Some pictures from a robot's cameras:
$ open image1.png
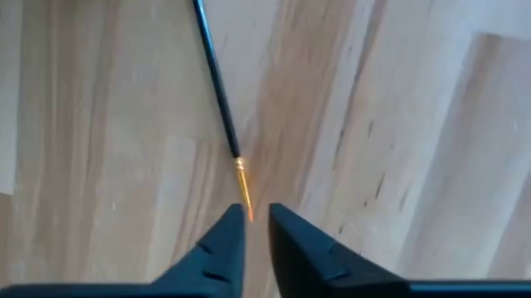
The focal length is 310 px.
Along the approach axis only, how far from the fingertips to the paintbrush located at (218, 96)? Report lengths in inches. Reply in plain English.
To be level with the paintbrush located at (218, 96), the gripper must still advance 2.5 inches.
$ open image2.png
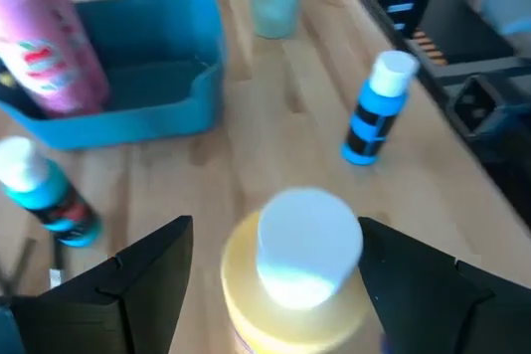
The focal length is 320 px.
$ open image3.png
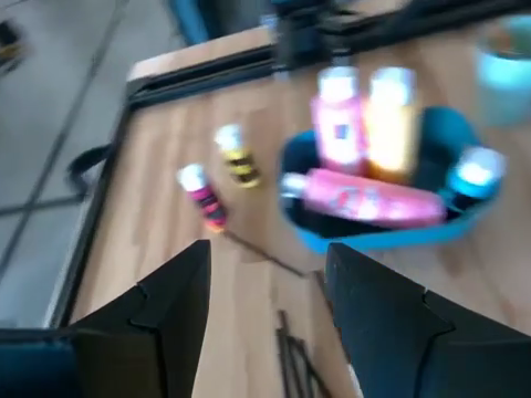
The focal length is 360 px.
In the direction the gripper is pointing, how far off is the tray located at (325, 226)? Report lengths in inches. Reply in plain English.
The along-axis distance from the fingertips to the tray located at (325, 226) works out to 11.1 inches.
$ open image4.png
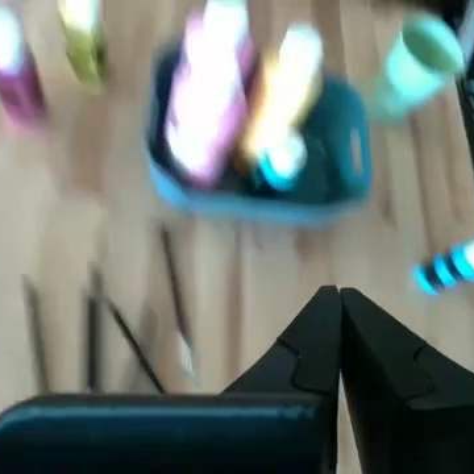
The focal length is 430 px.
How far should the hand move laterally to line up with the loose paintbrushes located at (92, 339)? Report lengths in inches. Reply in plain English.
The side-to-side move that centers the gripper on the loose paintbrushes located at (92, 339) is 7.0 inches left.
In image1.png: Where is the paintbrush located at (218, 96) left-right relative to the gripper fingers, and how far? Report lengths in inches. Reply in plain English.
In the left-right direction, the paintbrush located at (218, 96) is displaced from the claw by 0.7 inches left.
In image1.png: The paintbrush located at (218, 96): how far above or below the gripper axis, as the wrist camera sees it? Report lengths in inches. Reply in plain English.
The TCP, moving up or down in the tool frame to center on the paintbrush located at (218, 96), needs to go 1.2 inches up.
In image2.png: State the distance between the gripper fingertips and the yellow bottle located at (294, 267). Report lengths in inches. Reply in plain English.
The distance separating the yellow bottle located at (294, 267) from the fingertips is 1.3 inches.
